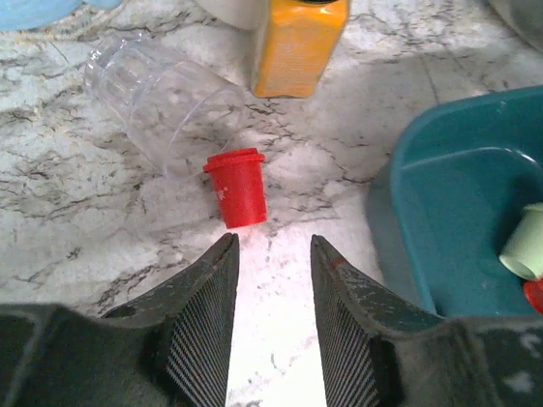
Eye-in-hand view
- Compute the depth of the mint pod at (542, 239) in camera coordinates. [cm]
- about 22.6 cm
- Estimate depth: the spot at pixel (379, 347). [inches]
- about 1.9 in
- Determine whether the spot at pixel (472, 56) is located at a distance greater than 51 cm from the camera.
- nope
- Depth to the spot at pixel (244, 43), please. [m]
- about 0.258 m
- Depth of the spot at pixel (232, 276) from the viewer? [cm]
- about 13.2 cm
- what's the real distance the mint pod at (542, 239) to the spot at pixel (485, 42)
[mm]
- about 159 mm
